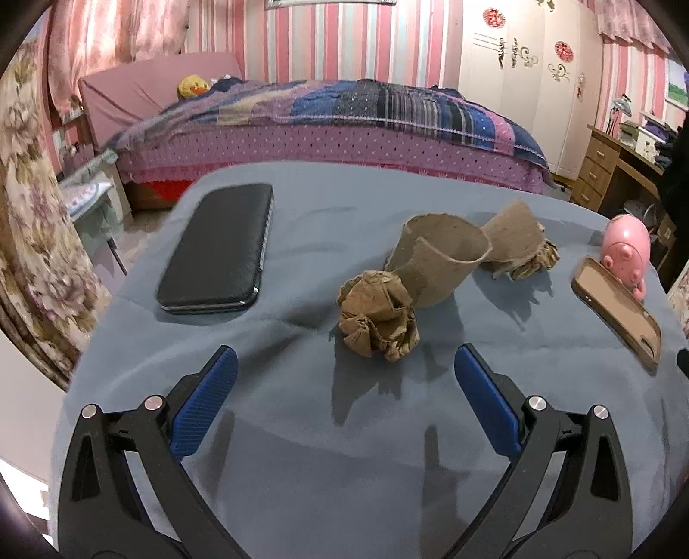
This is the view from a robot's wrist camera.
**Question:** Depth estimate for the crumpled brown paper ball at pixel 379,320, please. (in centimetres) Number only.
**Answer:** 13.3

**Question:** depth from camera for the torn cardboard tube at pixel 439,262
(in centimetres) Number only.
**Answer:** 13.2

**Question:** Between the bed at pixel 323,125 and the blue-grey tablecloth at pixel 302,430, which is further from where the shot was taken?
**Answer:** bed

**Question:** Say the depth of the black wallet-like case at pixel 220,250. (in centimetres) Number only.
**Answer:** 18.8

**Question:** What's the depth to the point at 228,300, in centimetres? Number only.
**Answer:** 15.8

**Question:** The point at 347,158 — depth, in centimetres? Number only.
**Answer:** 90.9

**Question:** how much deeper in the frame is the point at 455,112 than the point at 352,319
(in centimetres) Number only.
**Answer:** 65.3

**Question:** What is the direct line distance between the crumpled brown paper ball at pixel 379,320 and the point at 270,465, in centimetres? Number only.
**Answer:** 9.3

